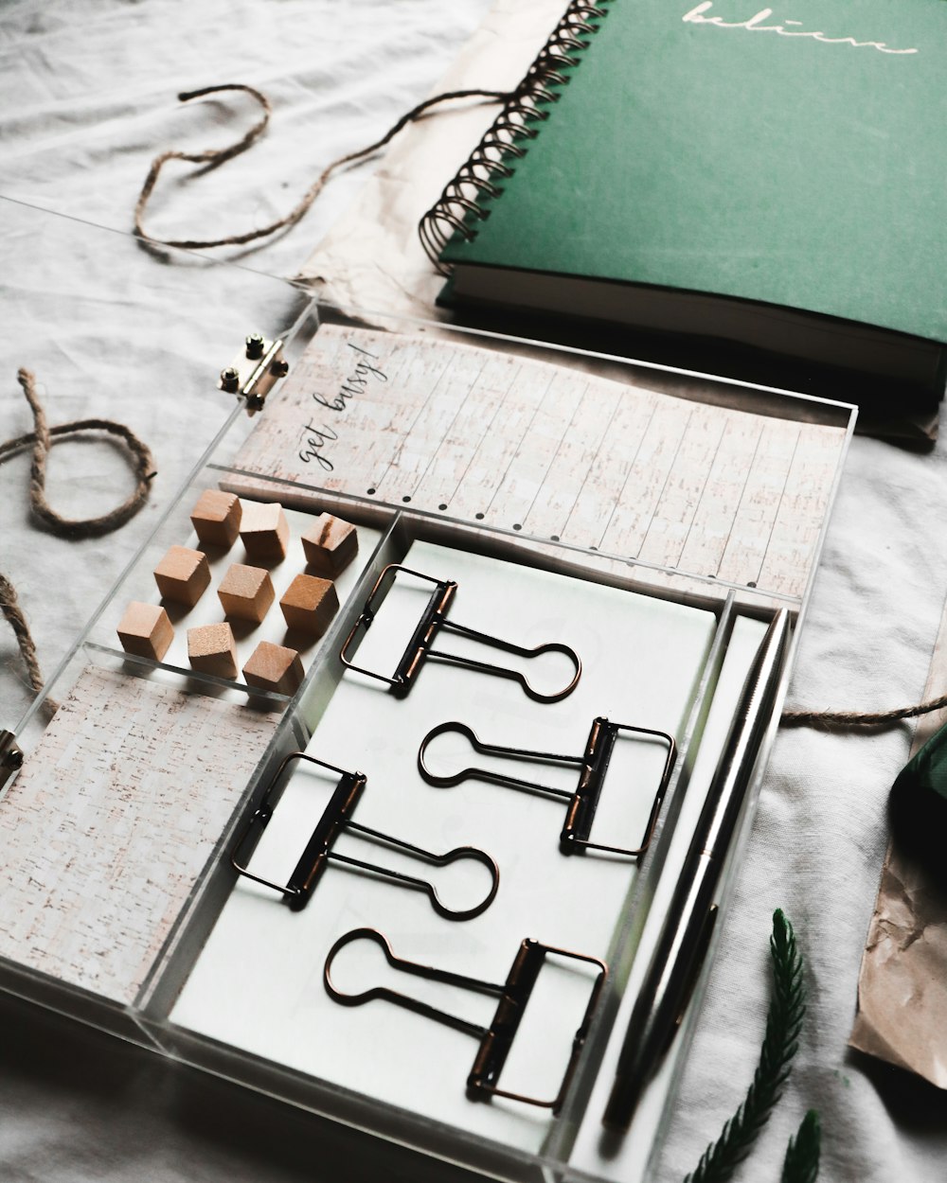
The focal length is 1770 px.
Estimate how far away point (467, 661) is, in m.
0.44
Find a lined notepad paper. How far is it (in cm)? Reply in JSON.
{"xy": [550, 453], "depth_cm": 48.2}
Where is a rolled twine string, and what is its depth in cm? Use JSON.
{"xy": [252, 136], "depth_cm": 60.4}
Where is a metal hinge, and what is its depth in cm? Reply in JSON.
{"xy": [255, 372], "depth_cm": 50.8}
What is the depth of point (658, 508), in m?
0.47
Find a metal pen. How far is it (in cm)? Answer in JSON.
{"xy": [695, 889], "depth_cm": 39.2}
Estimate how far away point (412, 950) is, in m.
0.40
